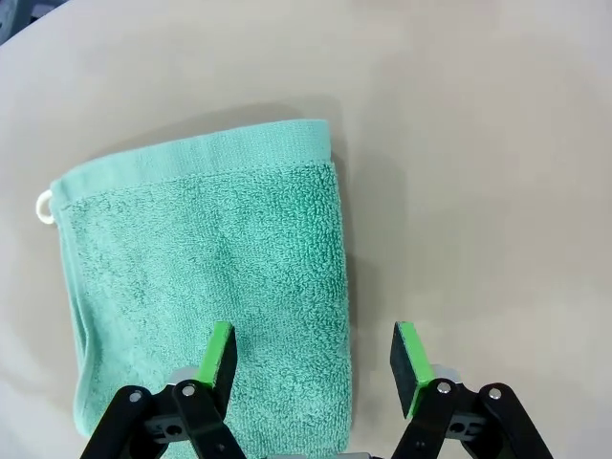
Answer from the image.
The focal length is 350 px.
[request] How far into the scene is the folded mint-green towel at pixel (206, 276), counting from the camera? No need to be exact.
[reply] 15 cm
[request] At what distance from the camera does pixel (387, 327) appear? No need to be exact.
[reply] 17 cm
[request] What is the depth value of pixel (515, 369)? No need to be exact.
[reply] 16 cm
